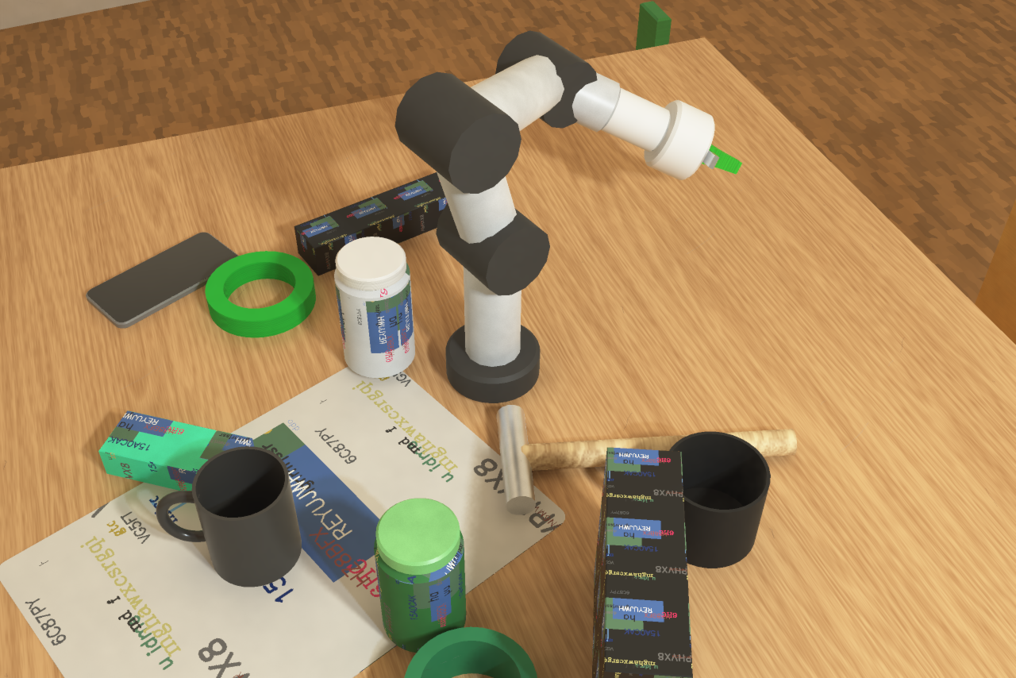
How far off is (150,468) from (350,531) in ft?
0.62

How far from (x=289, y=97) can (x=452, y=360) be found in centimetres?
216.8

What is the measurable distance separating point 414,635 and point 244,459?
0.21 meters

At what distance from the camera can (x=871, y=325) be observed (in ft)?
3.91

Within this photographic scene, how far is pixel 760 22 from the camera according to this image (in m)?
3.42

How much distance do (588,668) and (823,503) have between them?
0.908ft

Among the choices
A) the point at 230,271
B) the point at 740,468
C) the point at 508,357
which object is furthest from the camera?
the point at 230,271

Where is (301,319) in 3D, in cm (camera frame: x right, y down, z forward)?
(-21.8, -2.0, 118.6)

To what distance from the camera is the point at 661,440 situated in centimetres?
103.7

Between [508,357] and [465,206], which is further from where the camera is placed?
[508,357]

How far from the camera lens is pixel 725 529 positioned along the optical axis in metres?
0.93

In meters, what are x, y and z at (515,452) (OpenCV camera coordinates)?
(0.007, 0.103, 1.024)

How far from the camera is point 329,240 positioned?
1.23 m

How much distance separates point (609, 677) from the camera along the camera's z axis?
2.368 ft

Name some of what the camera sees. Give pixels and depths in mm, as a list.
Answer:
- phone (159,280): 1223 mm
- mug (238,494): 974 mm

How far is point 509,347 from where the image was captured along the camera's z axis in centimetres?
108.4

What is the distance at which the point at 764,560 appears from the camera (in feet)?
3.19

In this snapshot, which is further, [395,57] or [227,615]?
[395,57]
